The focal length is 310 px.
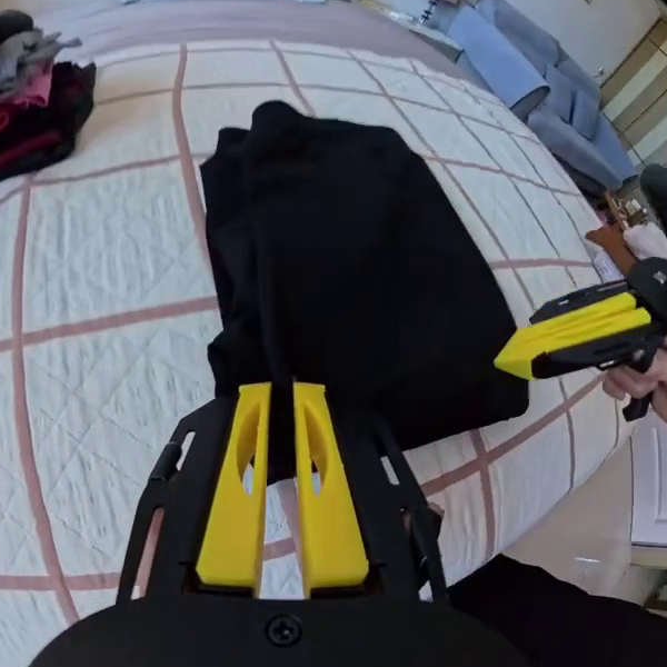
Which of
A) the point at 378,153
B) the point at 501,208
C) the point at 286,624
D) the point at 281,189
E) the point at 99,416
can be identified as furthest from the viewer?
the point at 501,208

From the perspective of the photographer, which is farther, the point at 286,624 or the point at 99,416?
the point at 99,416

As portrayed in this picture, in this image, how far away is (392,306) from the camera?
0.218m

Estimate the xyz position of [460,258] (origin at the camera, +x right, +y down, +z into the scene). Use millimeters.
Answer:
(112, -68, 265)

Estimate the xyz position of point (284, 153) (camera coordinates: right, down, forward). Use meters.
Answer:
(-0.034, -0.146, 0.232)

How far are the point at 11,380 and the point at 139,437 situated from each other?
0.093 m

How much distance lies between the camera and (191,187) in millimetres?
209

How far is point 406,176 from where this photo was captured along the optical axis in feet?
0.898

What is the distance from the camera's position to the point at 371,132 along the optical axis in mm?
290

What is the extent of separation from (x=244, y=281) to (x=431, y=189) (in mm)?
214

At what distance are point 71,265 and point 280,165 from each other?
16.8cm

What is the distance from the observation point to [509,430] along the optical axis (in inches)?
8.49

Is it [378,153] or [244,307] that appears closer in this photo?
[244,307]

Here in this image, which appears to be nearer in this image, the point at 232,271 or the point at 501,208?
the point at 232,271

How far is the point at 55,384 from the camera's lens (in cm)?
12.5

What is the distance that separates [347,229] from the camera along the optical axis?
0.226 metres

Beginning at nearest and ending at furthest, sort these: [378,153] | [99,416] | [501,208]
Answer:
1. [99,416]
2. [378,153]
3. [501,208]

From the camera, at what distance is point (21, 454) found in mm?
102

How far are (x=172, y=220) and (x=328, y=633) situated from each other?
0.231 metres

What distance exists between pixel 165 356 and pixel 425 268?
197mm

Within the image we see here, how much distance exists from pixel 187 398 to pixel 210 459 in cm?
8.4

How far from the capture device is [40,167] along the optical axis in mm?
172

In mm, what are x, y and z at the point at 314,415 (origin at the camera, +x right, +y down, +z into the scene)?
(-6, 27, 101)
